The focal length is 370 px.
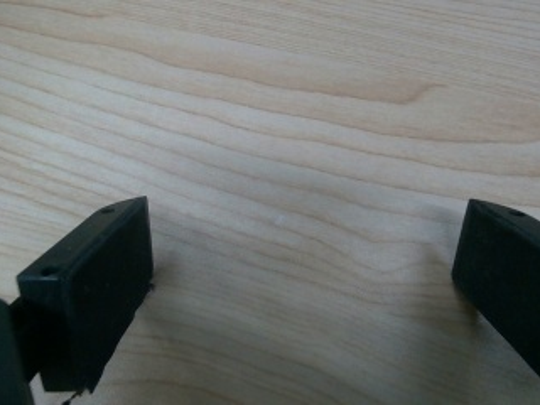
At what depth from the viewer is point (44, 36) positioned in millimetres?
144

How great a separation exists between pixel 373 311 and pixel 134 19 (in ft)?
0.47

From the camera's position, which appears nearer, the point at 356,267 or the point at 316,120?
the point at 356,267

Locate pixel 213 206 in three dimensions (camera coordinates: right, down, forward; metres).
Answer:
(-0.017, 0.001, 0.110)

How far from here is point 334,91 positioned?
13.0cm

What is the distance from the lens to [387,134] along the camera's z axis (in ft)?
0.40

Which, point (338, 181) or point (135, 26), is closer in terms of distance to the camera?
point (338, 181)

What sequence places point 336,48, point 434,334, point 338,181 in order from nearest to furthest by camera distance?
1. point 434,334
2. point 338,181
3. point 336,48

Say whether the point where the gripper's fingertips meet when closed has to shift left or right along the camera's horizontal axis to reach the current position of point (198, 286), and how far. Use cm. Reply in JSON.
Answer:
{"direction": "left", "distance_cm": 2.7}

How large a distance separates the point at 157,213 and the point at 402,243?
2.83 inches

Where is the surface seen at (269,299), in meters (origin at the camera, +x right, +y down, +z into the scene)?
(0.000, 0.026, 0.098)

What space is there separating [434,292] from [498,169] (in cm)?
4.8

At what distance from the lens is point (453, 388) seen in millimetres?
88

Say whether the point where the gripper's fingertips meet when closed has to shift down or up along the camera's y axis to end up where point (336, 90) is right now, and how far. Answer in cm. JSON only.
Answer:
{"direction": "up", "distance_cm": 4.6}

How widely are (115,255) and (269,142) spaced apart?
64 mm

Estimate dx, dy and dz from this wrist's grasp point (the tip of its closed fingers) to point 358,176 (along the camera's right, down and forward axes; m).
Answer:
(0.020, -0.015, 0.002)

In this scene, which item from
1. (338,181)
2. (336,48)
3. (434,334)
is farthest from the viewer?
(336,48)

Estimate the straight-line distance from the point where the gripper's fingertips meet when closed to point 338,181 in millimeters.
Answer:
19

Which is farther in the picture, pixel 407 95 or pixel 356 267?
pixel 407 95

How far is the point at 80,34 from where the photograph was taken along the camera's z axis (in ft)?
0.47

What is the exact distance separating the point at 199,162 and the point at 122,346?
0.187 feet

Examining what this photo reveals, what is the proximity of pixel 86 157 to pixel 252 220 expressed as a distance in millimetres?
58

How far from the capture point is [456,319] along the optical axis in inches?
3.75

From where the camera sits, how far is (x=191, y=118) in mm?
125

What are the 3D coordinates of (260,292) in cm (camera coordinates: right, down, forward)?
(-0.2, 2.4, 9.8)

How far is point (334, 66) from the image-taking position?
136mm

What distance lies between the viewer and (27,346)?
57 mm
